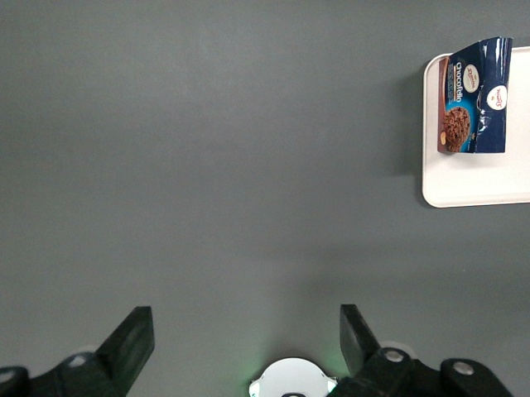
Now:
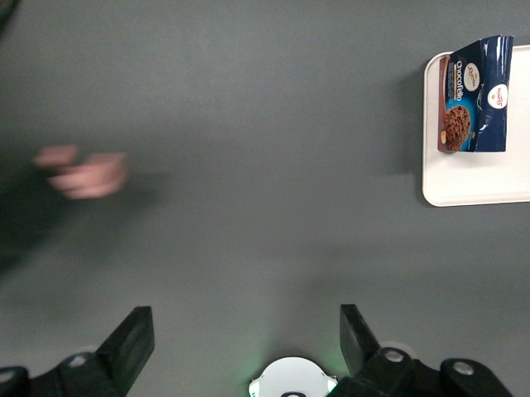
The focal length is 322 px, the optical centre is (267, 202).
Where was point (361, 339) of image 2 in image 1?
on the gripper
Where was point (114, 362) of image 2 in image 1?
on the gripper
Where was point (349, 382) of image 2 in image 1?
on the gripper
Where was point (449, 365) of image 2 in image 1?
on the gripper
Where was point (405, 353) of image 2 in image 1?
on the gripper
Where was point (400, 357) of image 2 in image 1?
on the gripper
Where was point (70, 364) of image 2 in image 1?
on the gripper
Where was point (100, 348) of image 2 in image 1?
on the gripper
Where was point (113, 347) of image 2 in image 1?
on the gripper
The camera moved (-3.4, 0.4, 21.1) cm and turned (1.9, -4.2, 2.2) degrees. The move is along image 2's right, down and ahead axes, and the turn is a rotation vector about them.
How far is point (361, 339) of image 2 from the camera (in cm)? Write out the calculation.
Match in image 1: it moves with the camera, so can't triangulate
Depth by eye ~ 11.4 cm
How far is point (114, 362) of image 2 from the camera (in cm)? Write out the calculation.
Match in image 1: it moves with the camera, so can't triangulate
Depth by eye ~ 11.5 cm
